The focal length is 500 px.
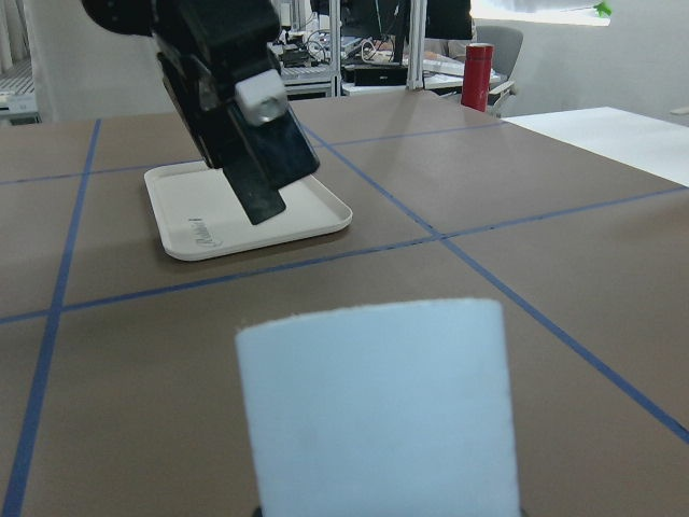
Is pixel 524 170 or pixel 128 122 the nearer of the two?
pixel 524 170

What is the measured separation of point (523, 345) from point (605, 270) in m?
0.164

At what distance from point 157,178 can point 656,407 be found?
0.679 metres

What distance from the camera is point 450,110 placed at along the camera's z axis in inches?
44.31

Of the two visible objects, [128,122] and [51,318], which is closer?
[51,318]

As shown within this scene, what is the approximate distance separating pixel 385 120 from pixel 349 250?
0.586 meters

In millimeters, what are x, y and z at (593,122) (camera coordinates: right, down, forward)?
(704, -382, 1411)

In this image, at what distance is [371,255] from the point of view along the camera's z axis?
0.532m

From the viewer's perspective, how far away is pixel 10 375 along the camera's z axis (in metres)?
0.375

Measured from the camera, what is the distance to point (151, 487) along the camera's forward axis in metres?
0.291

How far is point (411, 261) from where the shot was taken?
522 millimetres

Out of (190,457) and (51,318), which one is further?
(51,318)

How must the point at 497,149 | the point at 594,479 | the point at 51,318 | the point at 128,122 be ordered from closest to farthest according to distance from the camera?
the point at 594,479 < the point at 51,318 < the point at 497,149 < the point at 128,122

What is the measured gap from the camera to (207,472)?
0.982 ft

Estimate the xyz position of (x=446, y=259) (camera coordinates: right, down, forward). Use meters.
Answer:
(0.106, 0.002, 0.525)

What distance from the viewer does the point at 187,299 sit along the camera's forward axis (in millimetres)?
464

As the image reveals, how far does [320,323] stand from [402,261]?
16.70 inches

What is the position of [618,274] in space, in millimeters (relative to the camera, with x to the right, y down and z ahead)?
(271, 17, 494)

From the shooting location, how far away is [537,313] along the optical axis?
436mm

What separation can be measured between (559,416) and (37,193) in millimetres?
719

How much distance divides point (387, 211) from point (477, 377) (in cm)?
53.8

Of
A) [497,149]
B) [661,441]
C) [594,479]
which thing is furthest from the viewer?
[497,149]

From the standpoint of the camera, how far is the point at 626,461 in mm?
301
